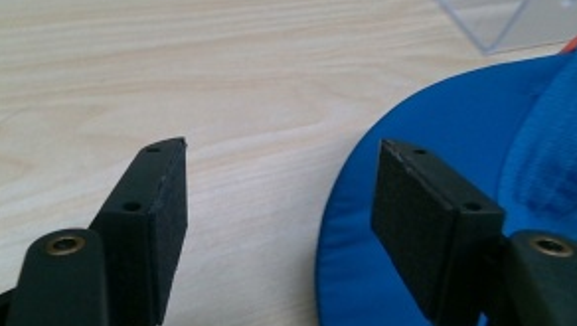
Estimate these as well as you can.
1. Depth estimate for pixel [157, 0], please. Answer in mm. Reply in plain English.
Close to 214 mm.
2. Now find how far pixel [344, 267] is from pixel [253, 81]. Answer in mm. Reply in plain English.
I'd say 98 mm.
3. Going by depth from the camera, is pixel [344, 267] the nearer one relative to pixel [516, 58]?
Yep
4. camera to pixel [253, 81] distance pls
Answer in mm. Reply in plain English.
About 192 mm from the camera.
